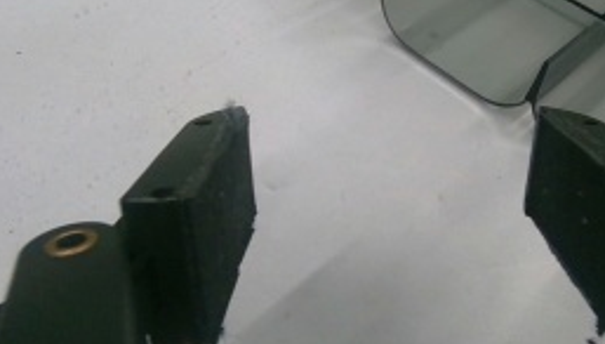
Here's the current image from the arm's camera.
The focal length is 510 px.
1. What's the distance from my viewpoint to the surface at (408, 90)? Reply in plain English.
The surface at (408, 90) sits about 16.2 cm away.
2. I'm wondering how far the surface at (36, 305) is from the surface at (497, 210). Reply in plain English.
~11.0 cm
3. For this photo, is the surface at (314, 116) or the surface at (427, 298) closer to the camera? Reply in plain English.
The closer one is the surface at (427, 298).
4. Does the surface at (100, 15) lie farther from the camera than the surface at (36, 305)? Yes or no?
yes
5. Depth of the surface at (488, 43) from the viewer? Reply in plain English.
Estimated at 14.3 cm.
